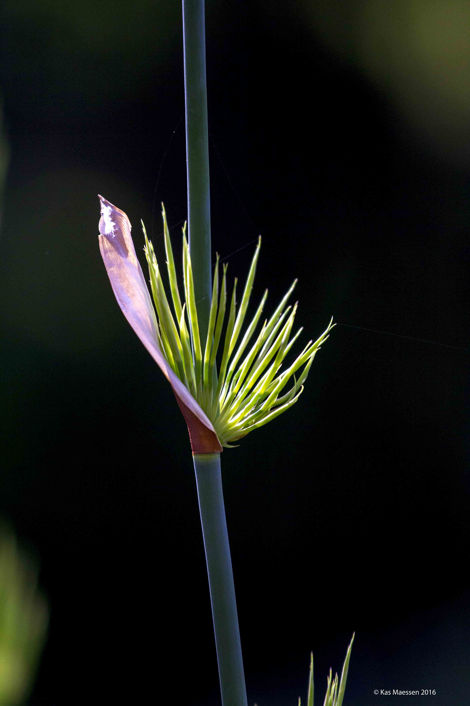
Say the depth of the sunlit plant head located at (225, 339).
A: 13.9 in
B: 30.0 in
C: 6.4 in
D: 64.9 in
-> C
Can you estimate how long the papery brown sheath is?
A: 2.2 in
B: 1.5 in
-> A
How long is it, the sunlit plant head located at (225, 339)?
A: 2.3 in
B: 1.5 in
C: 0.7 in
D: 1.0 in
-> A
